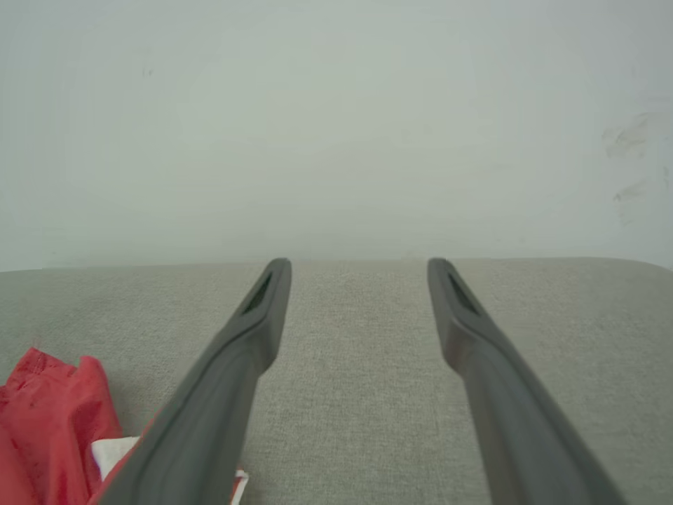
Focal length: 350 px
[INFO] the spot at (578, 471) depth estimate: 51 millimetres
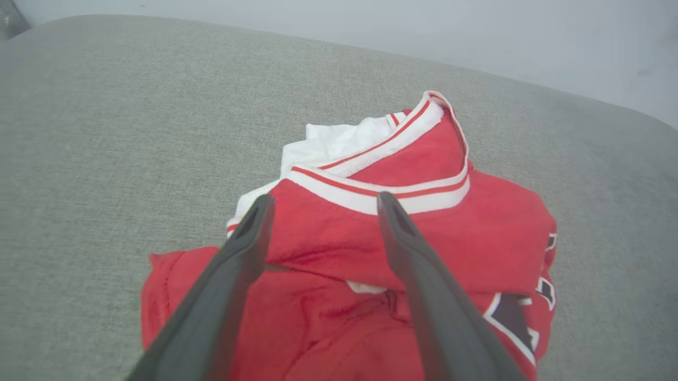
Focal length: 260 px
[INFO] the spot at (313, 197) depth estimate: 160 millimetres
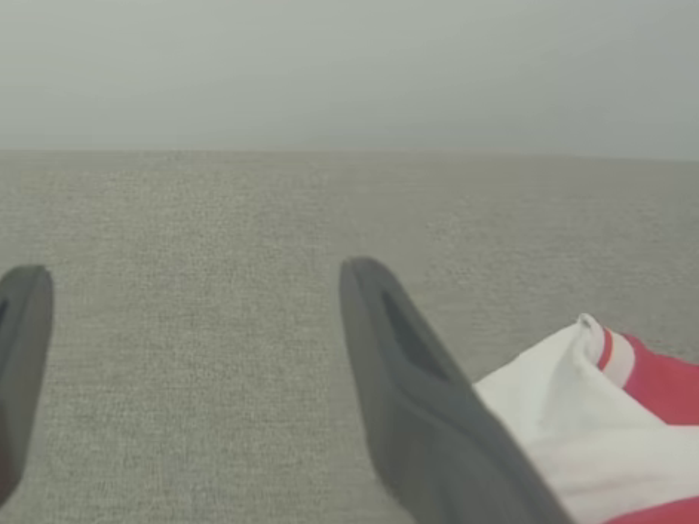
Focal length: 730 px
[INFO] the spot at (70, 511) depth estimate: 229 millimetres
